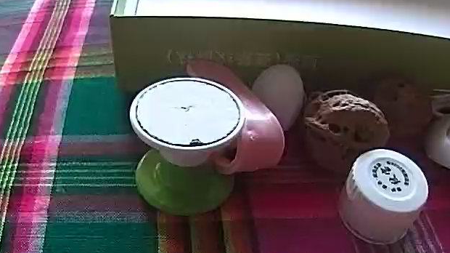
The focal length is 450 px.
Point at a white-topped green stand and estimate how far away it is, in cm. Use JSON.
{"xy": [184, 147], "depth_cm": 12.0}
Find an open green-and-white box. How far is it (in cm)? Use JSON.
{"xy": [329, 46], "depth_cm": 16.1}
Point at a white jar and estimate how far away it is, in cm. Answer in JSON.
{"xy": [382, 195], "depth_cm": 12.6}
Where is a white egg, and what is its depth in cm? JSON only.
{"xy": [280, 93], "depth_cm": 15.5}
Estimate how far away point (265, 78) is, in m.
0.160
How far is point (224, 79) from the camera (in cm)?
15.7
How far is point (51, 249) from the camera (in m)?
0.137
